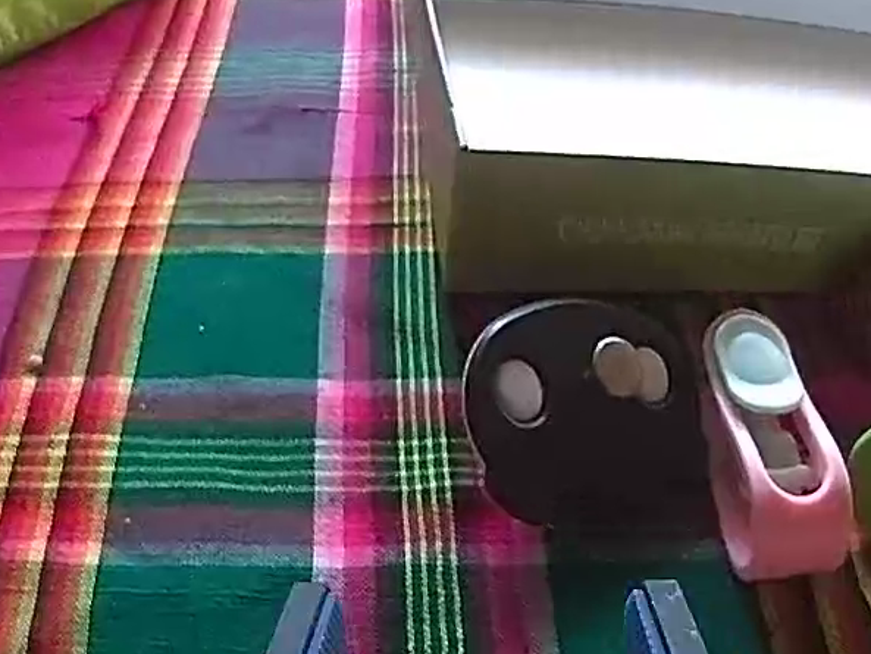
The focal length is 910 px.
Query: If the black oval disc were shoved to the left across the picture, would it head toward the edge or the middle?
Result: The middle
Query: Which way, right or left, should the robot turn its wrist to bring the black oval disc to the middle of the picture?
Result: Right
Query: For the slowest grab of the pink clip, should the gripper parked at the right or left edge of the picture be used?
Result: Left
